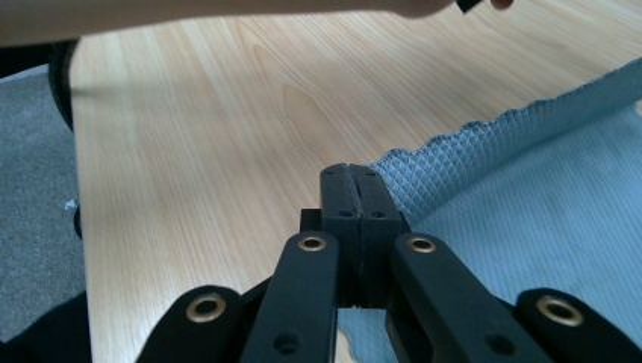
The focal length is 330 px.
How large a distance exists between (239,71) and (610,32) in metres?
0.316

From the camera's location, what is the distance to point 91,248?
0.160 meters

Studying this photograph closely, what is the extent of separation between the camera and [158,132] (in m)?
0.208

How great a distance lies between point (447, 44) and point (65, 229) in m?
0.989

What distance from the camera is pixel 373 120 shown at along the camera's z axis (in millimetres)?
215

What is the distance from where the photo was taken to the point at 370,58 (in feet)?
0.848

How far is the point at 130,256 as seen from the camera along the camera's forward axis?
0.158 meters

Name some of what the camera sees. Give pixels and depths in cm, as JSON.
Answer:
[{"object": "cloth", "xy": [529, 227], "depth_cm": 16.7}]

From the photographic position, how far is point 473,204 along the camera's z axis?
0.174 m

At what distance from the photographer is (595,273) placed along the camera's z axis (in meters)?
0.152

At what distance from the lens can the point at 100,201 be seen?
17.6 centimetres

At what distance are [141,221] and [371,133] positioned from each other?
0.140 metres

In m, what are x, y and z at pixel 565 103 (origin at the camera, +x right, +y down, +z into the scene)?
(0.136, -0.043, 0.181)

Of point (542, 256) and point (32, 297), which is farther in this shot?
point (32, 297)

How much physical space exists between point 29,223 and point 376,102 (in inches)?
40.70

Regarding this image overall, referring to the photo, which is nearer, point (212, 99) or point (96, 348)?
point (96, 348)

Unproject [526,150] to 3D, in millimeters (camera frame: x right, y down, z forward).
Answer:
(121, -18, 192)

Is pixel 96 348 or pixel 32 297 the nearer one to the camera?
pixel 96 348
